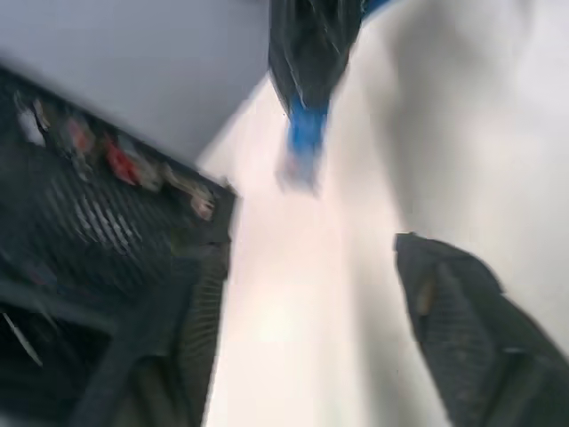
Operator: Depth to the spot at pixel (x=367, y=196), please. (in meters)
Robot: Around 0.190 meters
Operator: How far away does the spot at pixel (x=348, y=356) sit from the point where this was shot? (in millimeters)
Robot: Around 145 millimeters
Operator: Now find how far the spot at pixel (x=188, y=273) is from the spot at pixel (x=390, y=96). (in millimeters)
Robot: Around 194 millimeters
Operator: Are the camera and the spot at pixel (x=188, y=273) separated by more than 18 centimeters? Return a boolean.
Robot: False
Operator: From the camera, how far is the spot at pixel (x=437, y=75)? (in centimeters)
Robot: Around 19.8 centimeters
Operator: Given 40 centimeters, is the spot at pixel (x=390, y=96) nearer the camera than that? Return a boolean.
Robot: True
